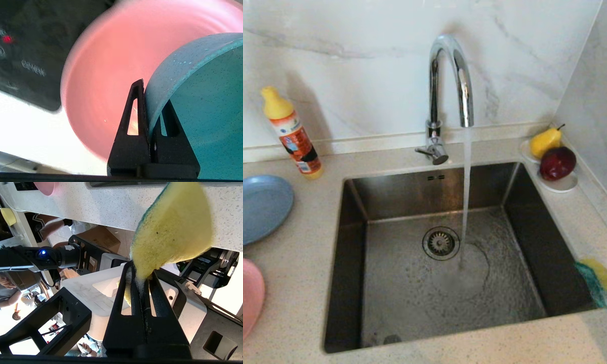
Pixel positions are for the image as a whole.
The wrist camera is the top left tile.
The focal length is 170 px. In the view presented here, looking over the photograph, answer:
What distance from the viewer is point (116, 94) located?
0.661 feet

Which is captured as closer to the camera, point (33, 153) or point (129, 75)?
point (129, 75)

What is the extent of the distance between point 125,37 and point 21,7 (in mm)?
105

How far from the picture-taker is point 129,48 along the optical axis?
176 mm

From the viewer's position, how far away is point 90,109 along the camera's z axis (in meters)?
0.204

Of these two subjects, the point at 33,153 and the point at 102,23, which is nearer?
the point at 102,23

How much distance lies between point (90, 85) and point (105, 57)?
3.7cm

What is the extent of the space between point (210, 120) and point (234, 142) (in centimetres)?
3.3

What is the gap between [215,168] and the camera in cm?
16.0

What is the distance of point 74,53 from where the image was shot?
18.1 centimetres

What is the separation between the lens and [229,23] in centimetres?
16.2

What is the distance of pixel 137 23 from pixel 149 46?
2.8 centimetres

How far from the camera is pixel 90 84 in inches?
7.64

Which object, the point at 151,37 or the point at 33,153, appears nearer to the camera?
the point at 151,37

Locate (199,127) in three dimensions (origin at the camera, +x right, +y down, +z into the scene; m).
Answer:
(0.086, 0.040, 0.175)

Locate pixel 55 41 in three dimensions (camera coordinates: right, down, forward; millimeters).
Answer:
(-69, -52, 177)

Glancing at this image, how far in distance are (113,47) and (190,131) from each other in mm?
125

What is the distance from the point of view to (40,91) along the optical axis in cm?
20.5

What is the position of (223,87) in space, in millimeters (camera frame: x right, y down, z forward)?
(102, -3, 159)

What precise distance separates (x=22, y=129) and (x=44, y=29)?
0.144 m

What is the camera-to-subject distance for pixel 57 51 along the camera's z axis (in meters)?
0.182
